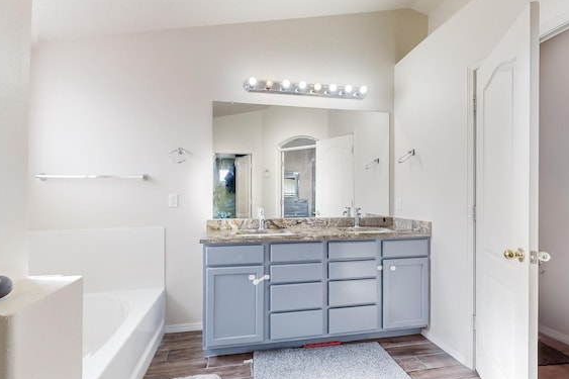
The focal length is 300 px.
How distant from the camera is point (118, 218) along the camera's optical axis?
8.23 ft

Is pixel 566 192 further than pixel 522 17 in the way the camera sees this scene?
Yes

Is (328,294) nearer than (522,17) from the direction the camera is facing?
No

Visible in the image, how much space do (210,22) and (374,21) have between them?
61.6 inches

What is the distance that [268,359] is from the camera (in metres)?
2.13

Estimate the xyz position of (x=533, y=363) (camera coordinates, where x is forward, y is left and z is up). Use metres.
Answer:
(1.32, -1.08, -0.76)

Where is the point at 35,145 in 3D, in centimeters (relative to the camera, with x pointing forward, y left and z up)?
(238, 197, 35)

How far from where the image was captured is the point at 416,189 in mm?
2596

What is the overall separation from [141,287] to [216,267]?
87 centimetres

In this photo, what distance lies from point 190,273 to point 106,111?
59.5 inches

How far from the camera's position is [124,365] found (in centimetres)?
164

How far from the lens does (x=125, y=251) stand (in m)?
2.50

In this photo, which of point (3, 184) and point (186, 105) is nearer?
point (3, 184)

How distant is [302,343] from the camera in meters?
2.32

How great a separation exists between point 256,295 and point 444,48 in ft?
7.60

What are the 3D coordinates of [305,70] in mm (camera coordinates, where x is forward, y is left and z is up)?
(2839, -196, 1109)

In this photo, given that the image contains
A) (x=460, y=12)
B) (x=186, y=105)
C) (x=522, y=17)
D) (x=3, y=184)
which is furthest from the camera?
(x=186, y=105)

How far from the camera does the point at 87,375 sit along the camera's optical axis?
4.34 feet

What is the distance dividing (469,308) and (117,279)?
105 inches

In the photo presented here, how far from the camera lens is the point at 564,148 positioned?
247cm

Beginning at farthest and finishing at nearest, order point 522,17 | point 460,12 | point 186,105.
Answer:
point 186,105
point 460,12
point 522,17

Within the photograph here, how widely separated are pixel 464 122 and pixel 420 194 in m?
0.68

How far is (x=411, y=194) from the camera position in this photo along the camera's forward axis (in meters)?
2.67
